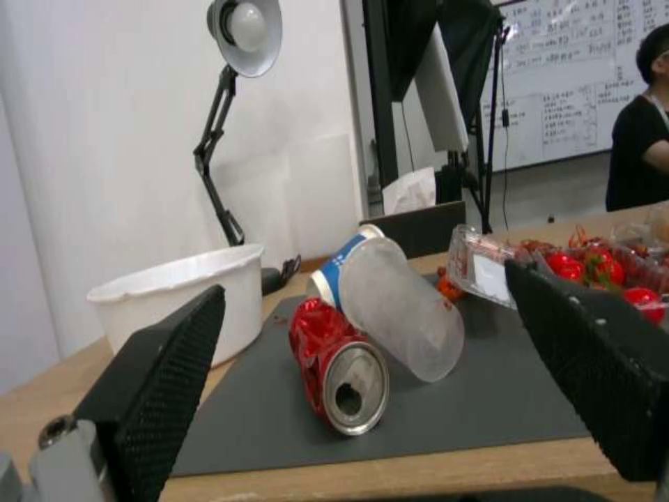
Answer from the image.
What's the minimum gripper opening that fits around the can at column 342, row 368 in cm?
6.7
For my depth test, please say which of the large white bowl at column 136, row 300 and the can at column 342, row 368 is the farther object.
large white bowl
